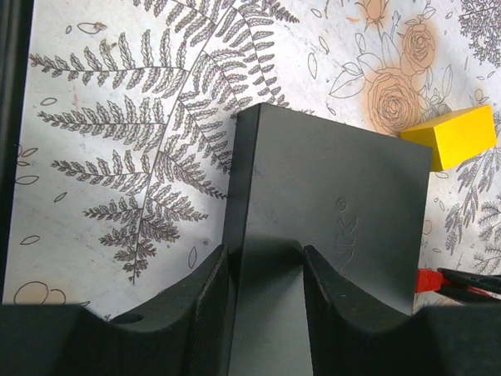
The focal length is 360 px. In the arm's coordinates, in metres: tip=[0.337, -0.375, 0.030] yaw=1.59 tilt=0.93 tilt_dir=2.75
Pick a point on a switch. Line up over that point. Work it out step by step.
Switch: at (327, 200)
Spot straight below the gripper: (268, 249)
Gap right in the image ≈ 0.024 m
Gap up in the image ≈ 0.020 m
Image right, in the arm's axes = (cos(yaw), sin(yaw)) = (cos(1.59), sin(1.59)) = (-0.019, 1.000)
Image up, in the arm's axes = (-sin(yaw), cos(yaw)) = (-1.000, -0.019)
Move = gap right · image right + gap up · image up = 0.024 · (-0.019, 1.000) + 0.020 · (-1.000, -0.019) = (-0.020, 0.024) m
Target = tip + move = (0.337, -0.375) + (-0.020, 0.024) = (0.317, -0.351) m
Distance to move = √((-0.020)² + 0.024²) = 0.031 m
Lined up before the move (within 0.02 m)? 0.031 ≥ 0.02, so no
